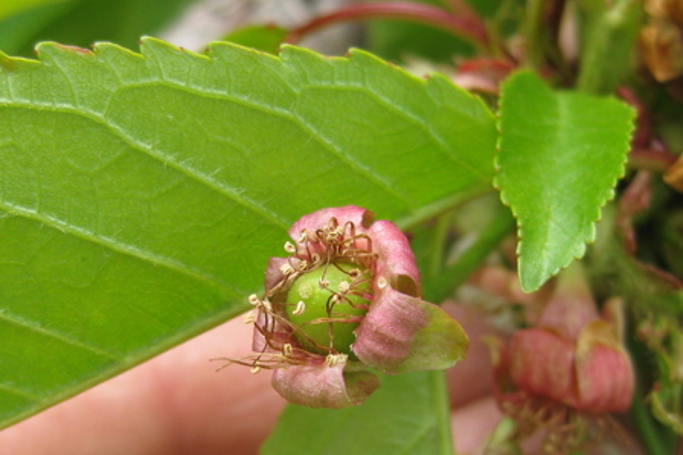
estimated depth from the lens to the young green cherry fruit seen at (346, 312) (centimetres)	10.0
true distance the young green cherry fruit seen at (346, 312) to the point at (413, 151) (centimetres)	1.5
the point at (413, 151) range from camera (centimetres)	10.6
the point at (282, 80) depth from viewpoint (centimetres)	10.2
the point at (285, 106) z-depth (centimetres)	10.3
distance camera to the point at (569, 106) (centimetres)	11.1
